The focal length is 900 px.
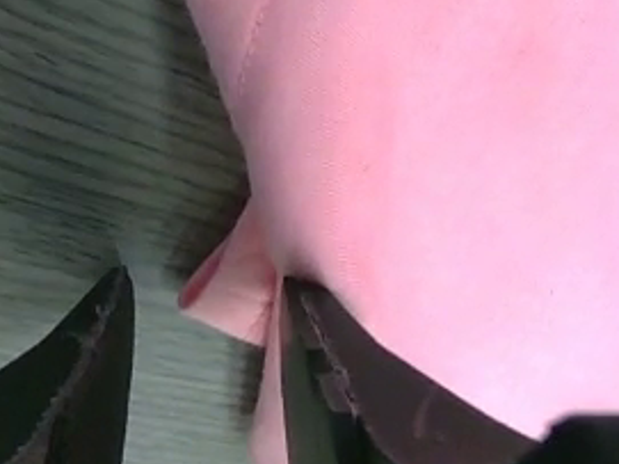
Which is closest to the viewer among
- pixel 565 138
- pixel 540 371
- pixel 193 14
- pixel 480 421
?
pixel 480 421

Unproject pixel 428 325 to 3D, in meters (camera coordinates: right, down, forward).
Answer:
(0.023, 0.019, 0.185)

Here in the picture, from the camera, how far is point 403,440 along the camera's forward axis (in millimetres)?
82

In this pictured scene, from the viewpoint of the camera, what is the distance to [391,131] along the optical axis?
6.13 inches

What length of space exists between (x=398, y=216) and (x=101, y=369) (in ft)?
0.251

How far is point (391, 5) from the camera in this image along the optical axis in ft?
0.468

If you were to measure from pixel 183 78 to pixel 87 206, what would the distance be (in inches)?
1.00

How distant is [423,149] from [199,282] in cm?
4.6

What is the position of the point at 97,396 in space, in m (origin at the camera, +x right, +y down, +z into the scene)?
(-0.024, 0.018, 0.099)

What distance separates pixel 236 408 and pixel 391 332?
34 millimetres

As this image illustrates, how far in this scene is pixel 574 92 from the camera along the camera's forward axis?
0.169 m

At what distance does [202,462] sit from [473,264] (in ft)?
0.220

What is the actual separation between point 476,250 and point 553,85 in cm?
3.5

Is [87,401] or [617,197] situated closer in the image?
[87,401]

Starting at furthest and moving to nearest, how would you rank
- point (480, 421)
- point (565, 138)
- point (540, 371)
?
point (540, 371)
point (565, 138)
point (480, 421)

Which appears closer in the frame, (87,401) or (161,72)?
(87,401)

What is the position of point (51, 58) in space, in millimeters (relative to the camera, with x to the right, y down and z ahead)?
(-37, -25, 124)

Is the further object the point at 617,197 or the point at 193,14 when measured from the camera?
the point at 617,197

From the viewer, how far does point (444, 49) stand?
0.152 metres

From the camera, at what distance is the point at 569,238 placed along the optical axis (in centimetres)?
19.0

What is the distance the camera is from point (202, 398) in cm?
17.2

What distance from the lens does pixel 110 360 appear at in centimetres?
11.1

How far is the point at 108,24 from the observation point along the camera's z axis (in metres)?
0.125
